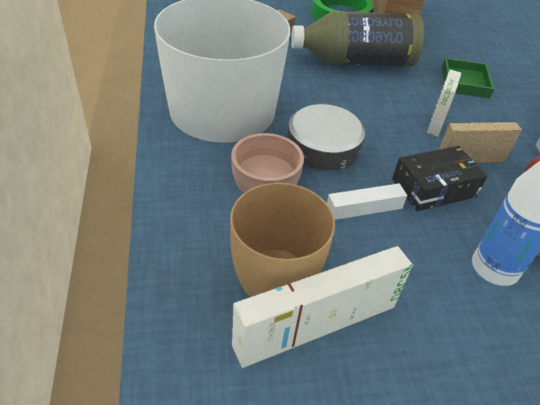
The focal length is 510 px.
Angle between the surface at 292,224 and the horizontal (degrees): 82
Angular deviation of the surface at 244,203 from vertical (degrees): 1
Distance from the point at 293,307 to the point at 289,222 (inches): 4.3
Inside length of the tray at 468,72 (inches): 2.4
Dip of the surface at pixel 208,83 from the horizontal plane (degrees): 86
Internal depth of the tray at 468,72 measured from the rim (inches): 0.5
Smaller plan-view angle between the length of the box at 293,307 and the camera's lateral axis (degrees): 25
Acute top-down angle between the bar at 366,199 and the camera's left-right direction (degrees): 16
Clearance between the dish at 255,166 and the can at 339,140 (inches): 0.2
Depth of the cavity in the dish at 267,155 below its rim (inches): 1.0
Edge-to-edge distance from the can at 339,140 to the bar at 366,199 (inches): 1.8
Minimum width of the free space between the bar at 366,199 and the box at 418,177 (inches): 0.4
